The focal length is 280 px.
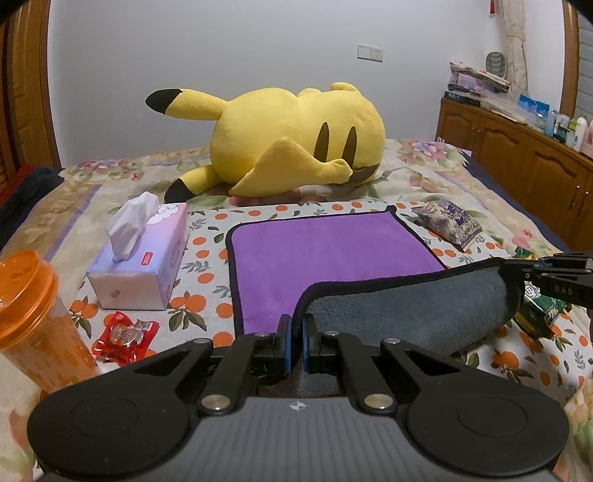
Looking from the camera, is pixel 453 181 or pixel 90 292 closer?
pixel 90 292

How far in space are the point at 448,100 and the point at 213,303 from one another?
6.588 feet

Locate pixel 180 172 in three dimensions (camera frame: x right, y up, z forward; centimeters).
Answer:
(-32.1, 22.7, 67.6)

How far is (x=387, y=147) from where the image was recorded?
35.19 inches

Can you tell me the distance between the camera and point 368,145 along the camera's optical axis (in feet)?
1.793

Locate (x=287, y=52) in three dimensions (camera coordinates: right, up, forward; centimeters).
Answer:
(-6.8, 115.1, 124.3)

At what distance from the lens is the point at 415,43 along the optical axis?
4.220 ft

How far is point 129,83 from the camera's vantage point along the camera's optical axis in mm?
1112

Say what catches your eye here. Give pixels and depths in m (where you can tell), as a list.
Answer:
- purple towel (334, 252): 0.381 m
- yellow plush toy (289, 145): 0.437 m
- red candy wrapper (124, 336): 0.227 m
- orange cup (33, 315)
- tissue box (141, 256): 0.263 m

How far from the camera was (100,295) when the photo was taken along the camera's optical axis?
10.05 inches

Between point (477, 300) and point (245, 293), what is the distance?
24.5cm

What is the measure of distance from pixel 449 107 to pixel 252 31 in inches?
53.92

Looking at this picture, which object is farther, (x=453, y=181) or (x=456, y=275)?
(x=453, y=181)

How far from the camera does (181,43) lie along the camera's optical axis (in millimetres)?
1063

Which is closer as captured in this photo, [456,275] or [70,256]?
[456,275]

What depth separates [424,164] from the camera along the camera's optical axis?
833mm

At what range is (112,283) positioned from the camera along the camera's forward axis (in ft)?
0.815

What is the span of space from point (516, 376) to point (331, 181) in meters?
0.469
